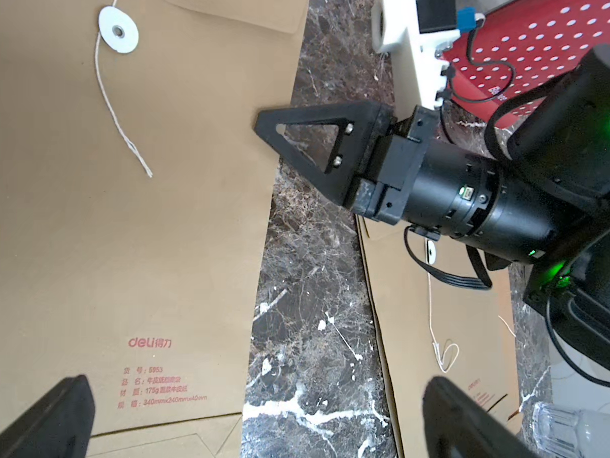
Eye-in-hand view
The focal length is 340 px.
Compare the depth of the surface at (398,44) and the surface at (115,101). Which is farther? surface at (398,44)
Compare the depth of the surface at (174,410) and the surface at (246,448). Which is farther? surface at (246,448)
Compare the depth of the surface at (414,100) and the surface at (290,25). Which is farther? surface at (290,25)
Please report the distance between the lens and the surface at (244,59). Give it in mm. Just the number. 247
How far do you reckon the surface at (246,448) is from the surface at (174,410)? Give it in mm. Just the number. 64
